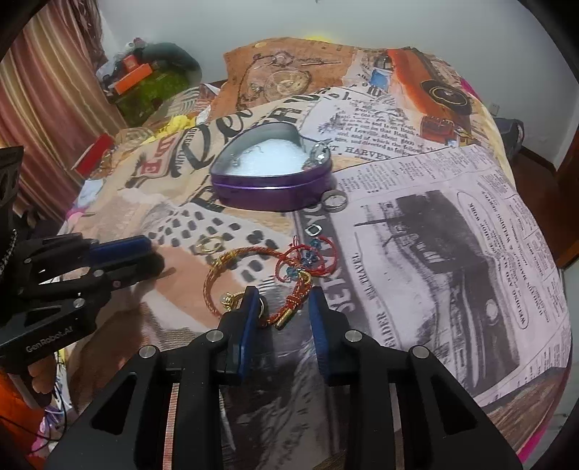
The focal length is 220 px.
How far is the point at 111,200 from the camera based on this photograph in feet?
0.925

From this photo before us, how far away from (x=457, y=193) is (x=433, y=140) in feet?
0.299

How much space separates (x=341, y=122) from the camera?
0.801 feet

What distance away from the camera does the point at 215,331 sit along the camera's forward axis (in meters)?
0.079

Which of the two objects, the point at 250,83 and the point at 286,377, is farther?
the point at 250,83

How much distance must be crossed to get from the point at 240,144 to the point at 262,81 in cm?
42.4

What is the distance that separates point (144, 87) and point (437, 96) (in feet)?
5.279

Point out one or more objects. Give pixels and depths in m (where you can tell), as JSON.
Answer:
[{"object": "silver ring", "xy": [335, 200]}, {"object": "cluttered green box", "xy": [151, 90], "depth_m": 1.089}, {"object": "red-and-gold braided bracelet", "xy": [253, 274]}]

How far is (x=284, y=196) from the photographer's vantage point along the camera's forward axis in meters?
0.170

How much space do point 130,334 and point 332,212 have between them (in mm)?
178

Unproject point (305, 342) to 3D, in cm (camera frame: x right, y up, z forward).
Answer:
(1.1, -4.9, 9.9)

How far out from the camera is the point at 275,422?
0.236ft

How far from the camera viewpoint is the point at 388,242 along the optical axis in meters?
0.145

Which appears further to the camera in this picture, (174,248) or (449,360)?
(174,248)

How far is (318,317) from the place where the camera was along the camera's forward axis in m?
0.091

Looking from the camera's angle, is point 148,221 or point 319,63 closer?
point 148,221

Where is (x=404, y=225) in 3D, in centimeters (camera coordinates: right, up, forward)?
(9.2, 1.0, 15.2)

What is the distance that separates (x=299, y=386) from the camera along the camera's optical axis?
0.083 m
